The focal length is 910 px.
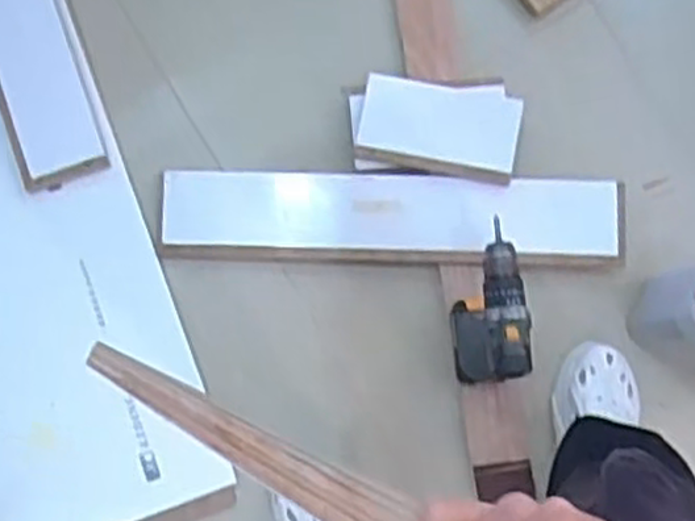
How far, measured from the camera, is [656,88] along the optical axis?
1.42 meters

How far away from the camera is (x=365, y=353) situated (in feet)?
4.19

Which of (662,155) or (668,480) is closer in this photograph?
(668,480)

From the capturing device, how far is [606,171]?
1337 millimetres

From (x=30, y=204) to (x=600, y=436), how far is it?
811mm

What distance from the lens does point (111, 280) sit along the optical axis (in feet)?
4.10

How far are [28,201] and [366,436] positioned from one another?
1.848ft

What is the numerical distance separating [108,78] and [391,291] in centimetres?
49.3

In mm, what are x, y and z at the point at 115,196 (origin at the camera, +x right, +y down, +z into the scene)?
(-320, -88, 1263)

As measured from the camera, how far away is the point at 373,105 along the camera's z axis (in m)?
1.23

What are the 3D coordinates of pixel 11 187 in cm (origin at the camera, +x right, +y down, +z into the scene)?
(-45.5, -9.9, 124.1)

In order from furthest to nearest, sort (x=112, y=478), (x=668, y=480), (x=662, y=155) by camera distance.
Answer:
(x=662, y=155)
(x=112, y=478)
(x=668, y=480)

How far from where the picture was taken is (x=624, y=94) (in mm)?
1328

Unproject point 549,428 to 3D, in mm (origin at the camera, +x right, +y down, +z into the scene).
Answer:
(276, 230, 1238)

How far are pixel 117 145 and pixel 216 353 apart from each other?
1.049 feet

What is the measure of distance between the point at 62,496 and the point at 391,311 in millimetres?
503

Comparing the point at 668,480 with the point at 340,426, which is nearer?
the point at 668,480

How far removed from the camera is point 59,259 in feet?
4.08

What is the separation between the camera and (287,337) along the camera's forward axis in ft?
4.21

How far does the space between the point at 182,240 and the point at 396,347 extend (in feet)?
1.10

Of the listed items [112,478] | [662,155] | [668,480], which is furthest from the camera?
[662,155]

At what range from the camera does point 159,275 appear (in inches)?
49.65
